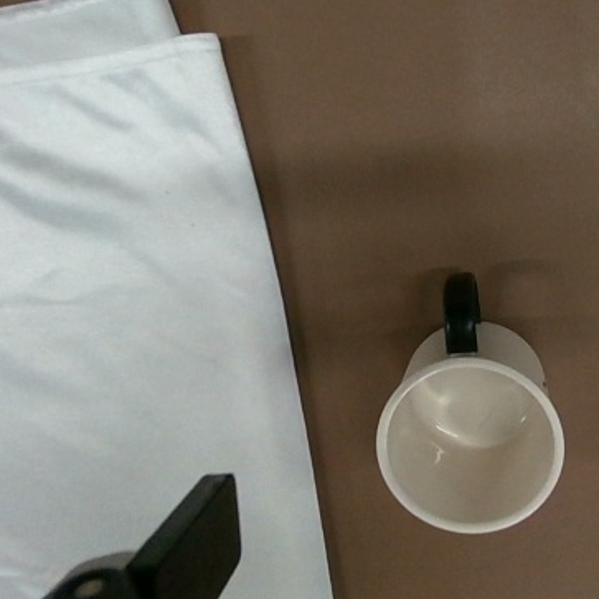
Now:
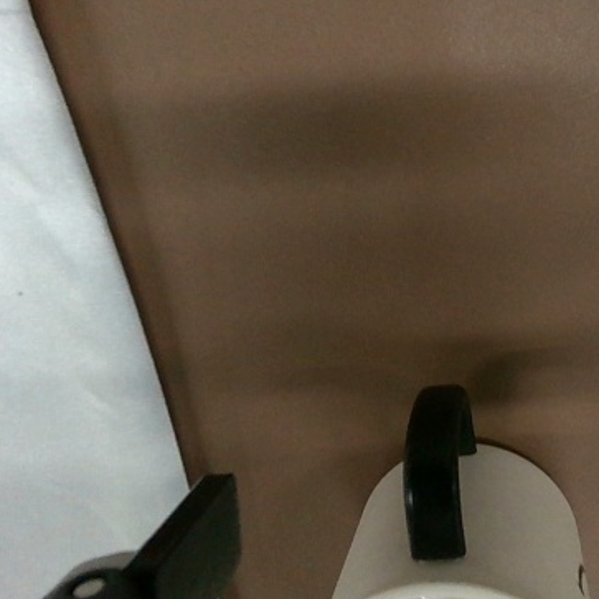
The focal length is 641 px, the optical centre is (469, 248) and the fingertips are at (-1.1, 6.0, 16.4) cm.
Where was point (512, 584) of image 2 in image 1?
[506, 363]
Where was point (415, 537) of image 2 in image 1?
[449, 343]
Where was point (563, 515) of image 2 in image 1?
[537, 357]
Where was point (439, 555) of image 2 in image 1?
[462, 350]
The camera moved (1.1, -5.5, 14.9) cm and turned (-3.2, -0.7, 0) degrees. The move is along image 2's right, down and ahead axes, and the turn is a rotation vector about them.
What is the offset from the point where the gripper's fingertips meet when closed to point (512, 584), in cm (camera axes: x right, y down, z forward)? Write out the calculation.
Same point in image 1: (506, 363)
Lens distortion: small
Corrected for the turn = (506, 363) rotated by (3.2, 0.7, 0) degrees = (514, 326)
Disparity in y = 326 − 584 = -258 px
Pixels from centre = 326 − 248 = 78 px
Depth = (focal length × move down − pixels from centre × move ahead) ÷ disparity = (641 × (-5.5) − 78 × 14.9) ÷ (-258) = (-3525.5 − 1162.2) ÷ (-258) = -4687.7 ÷ (-258) = 18.2 cm
Right of the camera ≈ 1.2 cm
Down from the camera ≈ 9.7 cm
Offset = (right, down, depth) − fingertips = (1.2, 9.7, 18.2) − (-1.1, 6.0, 16.4) = (2.3, 3.7, 1.8) cm
Would the fingertips close on that exact spot? no
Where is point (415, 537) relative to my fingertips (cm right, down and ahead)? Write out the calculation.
Same point in image 1: (449, 343)
Lens distortion: small
Corrected for the turn = (449, 343) rotated by (3.2, 0.7, 0) degrees = (457, 307)
Disparity in y = 307 − 537 = -230 px
Pixels from centre = 307 − 248 = 59 px
Depth = (focal length × move down − pixels from centre × move ahead) ÷ disparity = (641 × (-5.5) − 59 × 14.9) ÷ (-230) = (-3525.5 − 879.1) ÷ (-230) = -4404.6 ÷ (-230) = 19.2 cm
Right of the camera = (x − centre x) × depth ÷ focal length = (415 − 469) × 19.2 ÷ 641 = -1.6 cm
Down from the camera = (y − centre y) × depth ÷ focal length = (537 − 248) × 19.2 ÷ 641 = 8.7 cm
Offset = (right, down, depth) − fingertips = (-1.6, 8.7, 19.2) − (-1.1, 6.0, 16.4) = (-0.5, 2.7, 2.8) cm
Would the fingertips close on that exact spot? no
